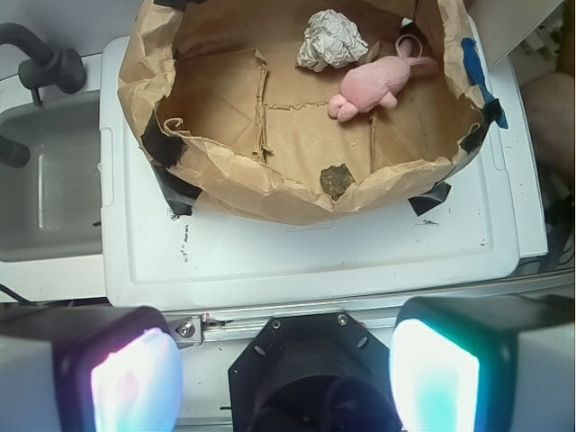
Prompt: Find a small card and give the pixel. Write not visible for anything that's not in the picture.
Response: not visible

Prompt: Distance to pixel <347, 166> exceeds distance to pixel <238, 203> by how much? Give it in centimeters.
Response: Approximately 10 cm

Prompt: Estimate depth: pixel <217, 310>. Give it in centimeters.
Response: Approximately 29 cm

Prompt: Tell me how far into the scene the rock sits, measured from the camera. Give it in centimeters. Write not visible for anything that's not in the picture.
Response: Approximately 27 cm

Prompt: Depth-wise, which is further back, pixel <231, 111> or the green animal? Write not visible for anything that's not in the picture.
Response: not visible

